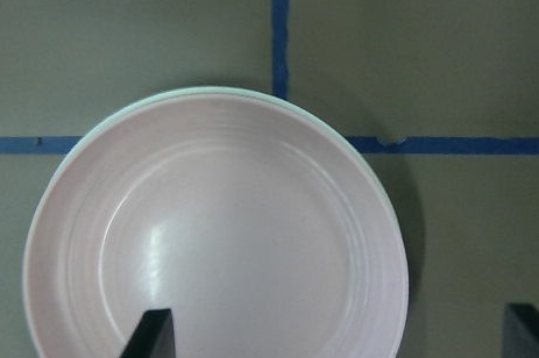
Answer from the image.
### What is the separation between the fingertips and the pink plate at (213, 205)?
roughly 17.0 cm

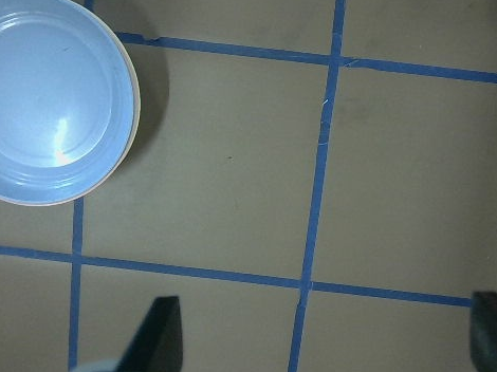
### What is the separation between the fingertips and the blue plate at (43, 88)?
roughly 43.0 cm

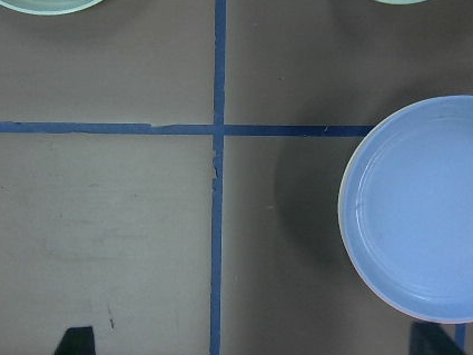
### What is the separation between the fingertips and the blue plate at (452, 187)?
roughly 39.3 cm

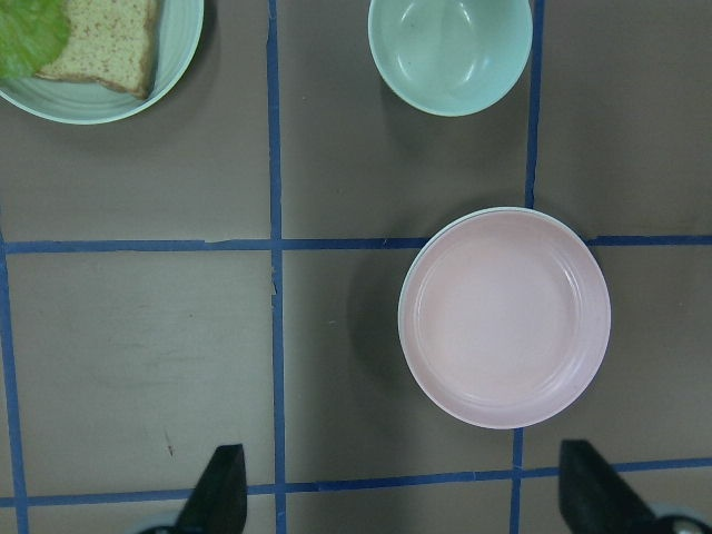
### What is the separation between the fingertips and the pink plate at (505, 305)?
roughly 36.7 cm

